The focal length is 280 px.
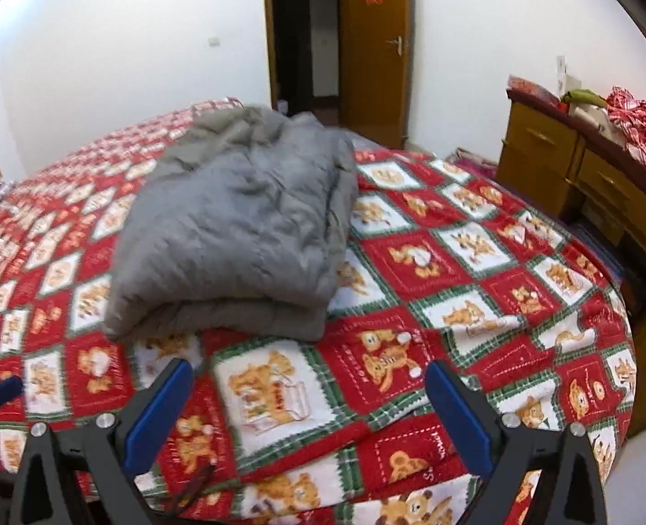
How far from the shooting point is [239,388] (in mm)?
177

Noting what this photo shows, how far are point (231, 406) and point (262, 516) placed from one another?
8.1 cm

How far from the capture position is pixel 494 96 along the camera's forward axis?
113.5cm

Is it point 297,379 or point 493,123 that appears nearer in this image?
point 297,379

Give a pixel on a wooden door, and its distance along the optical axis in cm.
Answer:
[374, 49], 174.2 cm

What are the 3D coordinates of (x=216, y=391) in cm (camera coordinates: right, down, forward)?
(-7.5, 9.1, 17.4)

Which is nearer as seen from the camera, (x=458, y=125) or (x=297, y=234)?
(x=297, y=234)

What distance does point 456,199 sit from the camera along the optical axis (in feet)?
1.190

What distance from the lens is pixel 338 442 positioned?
0.139m

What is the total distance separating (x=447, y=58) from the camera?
128.9 centimetres

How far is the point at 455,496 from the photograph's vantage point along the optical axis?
10.5cm

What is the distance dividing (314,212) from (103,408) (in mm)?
236

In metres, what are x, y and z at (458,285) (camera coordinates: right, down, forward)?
(0.129, 0.020, 0.245)

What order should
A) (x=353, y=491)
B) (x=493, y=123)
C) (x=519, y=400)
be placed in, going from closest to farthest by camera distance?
(x=353, y=491) < (x=519, y=400) < (x=493, y=123)

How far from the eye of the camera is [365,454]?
134 mm

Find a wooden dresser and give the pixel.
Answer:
(588, 172)

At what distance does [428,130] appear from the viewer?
1.746 metres

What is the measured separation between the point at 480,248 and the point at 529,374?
0.522 ft

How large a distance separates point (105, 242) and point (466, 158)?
1.404 meters
